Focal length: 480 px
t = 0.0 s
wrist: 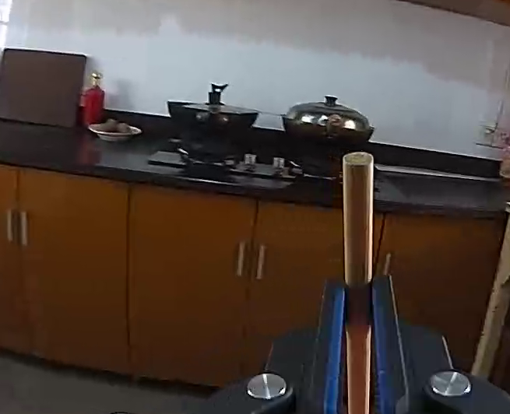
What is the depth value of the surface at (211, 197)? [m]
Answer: Close to 1.38 m.
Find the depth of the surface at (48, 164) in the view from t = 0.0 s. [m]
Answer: Somewhere near 1.36 m.
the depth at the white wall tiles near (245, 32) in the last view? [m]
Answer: Somewhere near 1.80 m.
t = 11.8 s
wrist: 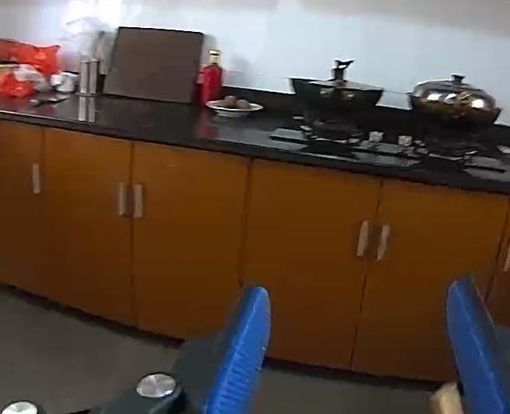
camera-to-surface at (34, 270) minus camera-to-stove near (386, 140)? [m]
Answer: 0.27 m more distance.
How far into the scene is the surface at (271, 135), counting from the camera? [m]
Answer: Its depth is about 1.51 m.
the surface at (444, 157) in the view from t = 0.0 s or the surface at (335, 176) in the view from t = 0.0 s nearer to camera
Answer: The closer one is the surface at (335, 176) in the view from t = 0.0 s.
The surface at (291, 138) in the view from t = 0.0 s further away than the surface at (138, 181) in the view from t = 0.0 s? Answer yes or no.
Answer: yes
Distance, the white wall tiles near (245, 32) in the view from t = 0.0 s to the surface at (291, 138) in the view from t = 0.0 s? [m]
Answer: 0.52 m
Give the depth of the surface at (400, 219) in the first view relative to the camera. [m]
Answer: Estimated at 1.39 m.
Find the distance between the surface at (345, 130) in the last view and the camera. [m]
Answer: Depth: 1.51 m.
